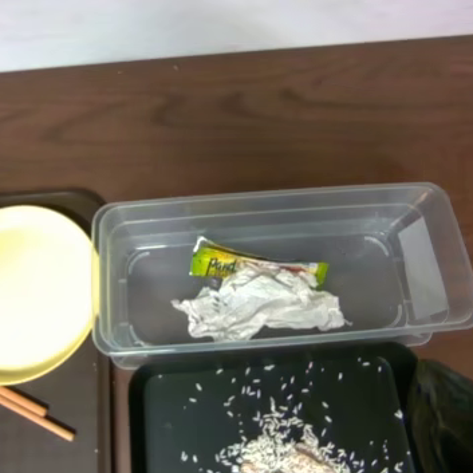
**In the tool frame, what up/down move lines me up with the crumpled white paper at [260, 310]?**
Down by 172 mm

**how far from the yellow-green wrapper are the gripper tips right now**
359 mm

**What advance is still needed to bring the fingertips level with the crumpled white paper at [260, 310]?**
289 mm

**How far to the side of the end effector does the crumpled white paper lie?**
Right by 68 mm

